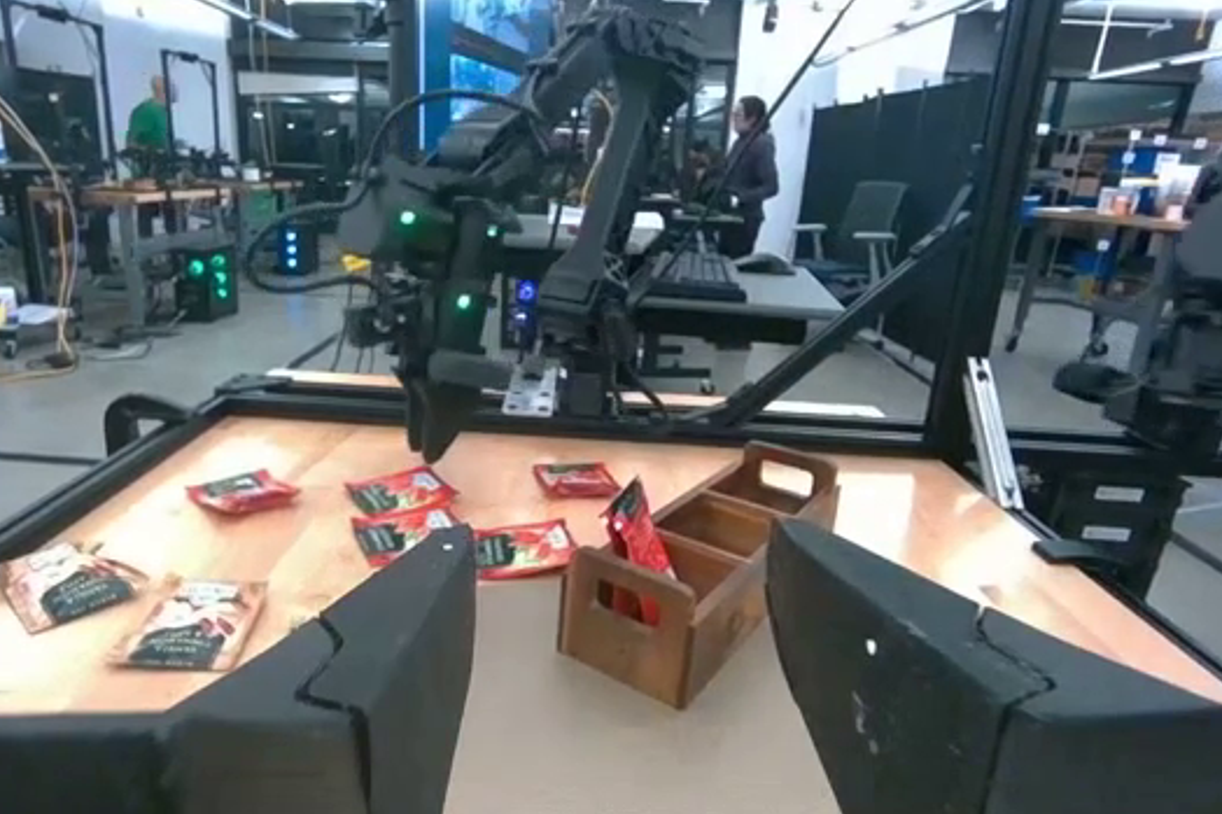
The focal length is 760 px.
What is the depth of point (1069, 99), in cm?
436.6
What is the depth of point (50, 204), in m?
3.896
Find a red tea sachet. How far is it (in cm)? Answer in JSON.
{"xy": [411, 490], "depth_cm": 61.2}
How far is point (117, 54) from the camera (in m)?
4.504
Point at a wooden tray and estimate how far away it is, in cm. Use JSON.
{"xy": [665, 658], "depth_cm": 38.5}
